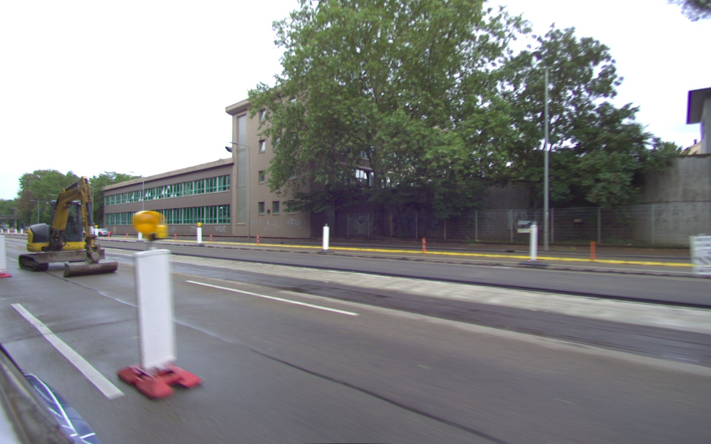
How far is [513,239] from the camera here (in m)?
25.2

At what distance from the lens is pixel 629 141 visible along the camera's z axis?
2152 cm

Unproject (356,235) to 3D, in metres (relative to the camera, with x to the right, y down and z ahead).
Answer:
(0.70, 1.53, 38.96)

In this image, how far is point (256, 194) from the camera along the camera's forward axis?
44.8 m

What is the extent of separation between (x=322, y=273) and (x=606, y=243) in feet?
65.6

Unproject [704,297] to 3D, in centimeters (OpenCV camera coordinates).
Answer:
(629, 133, 656)

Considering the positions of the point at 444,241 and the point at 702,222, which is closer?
the point at 702,222

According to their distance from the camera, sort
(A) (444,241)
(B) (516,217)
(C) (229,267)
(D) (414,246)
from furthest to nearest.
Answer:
(A) (444,241), (D) (414,246), (B) (516,217), (C) (229,267)

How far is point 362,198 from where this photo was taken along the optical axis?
3811cm

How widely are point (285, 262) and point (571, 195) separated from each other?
65.9 ft

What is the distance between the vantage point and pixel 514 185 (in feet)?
98.8

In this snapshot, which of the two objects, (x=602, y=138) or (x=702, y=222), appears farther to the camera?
(x=602, y=138)

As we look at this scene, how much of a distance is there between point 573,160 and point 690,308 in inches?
774

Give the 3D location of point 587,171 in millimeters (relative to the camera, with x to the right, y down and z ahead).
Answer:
(15421, -3121, 24007)

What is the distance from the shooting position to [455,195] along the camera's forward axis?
28324 millimetres

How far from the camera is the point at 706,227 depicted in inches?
776

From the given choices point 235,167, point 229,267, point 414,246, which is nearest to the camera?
point 229,267

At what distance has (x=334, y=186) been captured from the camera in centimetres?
3356

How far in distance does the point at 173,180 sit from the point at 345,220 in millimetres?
36307

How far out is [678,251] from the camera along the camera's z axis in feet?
62.9

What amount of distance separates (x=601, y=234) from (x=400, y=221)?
46.8 feet

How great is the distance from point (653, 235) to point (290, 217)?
30785mm
